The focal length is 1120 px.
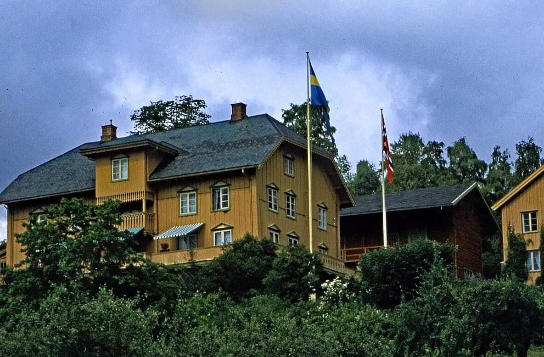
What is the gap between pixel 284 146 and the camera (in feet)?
204

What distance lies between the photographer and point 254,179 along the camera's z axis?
192ft

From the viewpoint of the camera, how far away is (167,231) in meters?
59.9

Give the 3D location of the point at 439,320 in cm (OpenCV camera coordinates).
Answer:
(559, 476, 3752)

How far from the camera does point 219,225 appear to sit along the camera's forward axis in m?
59.3

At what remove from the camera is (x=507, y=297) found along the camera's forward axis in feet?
122

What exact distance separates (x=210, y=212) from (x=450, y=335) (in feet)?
82.1

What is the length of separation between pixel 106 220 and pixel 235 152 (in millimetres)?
11081

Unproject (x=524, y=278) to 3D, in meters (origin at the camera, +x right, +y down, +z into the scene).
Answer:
(14.73, 5.86, 65.57)

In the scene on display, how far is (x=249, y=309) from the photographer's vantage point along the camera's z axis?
46.2 meters

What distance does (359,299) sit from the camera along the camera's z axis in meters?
52.7

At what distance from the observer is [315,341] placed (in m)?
34.2

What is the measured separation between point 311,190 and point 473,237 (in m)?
15.7

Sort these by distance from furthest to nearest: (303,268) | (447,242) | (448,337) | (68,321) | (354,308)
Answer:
1. (447,242)
2. (303,268)
3. (354,308)
4. (448,337)
5. (68,321)

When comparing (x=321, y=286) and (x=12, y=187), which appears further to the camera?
(x=12, y=187)

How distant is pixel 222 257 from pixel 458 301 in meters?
19.1

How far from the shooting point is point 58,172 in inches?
2632

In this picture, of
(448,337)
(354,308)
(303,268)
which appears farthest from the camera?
(303,268)

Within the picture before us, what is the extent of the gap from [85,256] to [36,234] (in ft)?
8.82

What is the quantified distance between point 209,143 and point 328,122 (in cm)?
1018

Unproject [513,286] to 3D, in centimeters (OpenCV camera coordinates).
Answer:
(815, 363, 3779)

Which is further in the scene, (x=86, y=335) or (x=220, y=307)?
(x=220, y=307)
